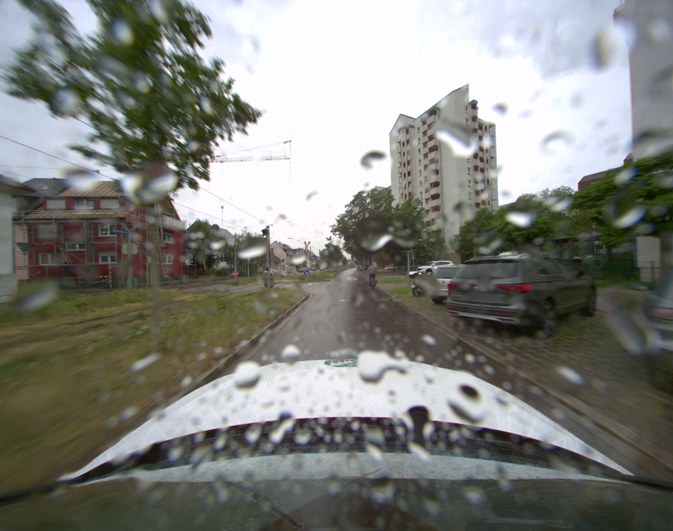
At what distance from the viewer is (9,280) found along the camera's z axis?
1455cm

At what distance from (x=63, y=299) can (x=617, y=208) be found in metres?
23.6

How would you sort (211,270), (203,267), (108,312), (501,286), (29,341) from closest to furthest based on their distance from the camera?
1. (501,286)
2. (29,341)
3. (108,312)
4. (211,270)
5. (203,267)

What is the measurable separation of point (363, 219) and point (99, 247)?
32.5 m

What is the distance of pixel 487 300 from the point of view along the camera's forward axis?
506 centimetres

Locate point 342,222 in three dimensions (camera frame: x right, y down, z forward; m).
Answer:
(0.23, -6.72, 41.59)

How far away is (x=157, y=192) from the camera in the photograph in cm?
398

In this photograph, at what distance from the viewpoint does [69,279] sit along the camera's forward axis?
75.0 ft

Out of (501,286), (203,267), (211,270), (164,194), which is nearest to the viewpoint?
(164,194)

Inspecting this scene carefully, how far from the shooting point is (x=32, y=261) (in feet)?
80.3

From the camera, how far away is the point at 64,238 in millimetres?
24388

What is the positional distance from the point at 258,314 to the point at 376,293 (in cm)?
909

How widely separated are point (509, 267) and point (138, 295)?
16932mm

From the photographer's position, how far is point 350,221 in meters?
44.0

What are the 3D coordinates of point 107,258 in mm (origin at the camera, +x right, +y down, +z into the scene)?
(-23227, -587, 25078)

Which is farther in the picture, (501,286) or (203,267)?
(203,267)

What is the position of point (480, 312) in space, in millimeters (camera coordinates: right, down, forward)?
(2838, 969, 5125)

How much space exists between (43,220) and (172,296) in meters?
21.7

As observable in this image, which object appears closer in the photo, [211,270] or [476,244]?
[211,270]

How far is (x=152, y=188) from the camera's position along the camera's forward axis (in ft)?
12.8

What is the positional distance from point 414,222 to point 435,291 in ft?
121

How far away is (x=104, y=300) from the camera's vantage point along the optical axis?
1183 cm
